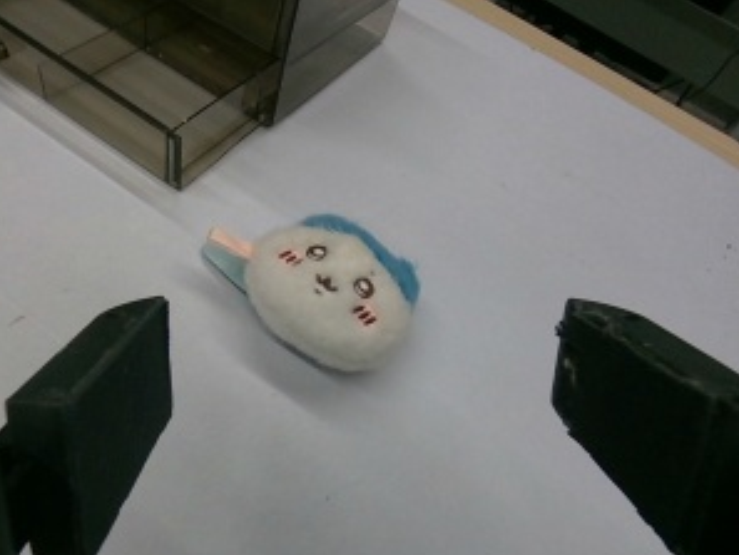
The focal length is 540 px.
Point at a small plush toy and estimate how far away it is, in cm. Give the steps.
Position in the image: (329, 287)
Edge pixels: (262, 238), (399, 341)
Apparent size = √((399 − 262)² + (341 − 238)²) = 171 px
Real size ≈ 6.1 cm
Distance from the camera = focal length × real size / apparent size = 540 × 6.1 / 171 = 19.3 cm
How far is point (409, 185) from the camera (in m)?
0.275
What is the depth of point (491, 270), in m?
0.257
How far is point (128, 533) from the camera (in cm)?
15.8
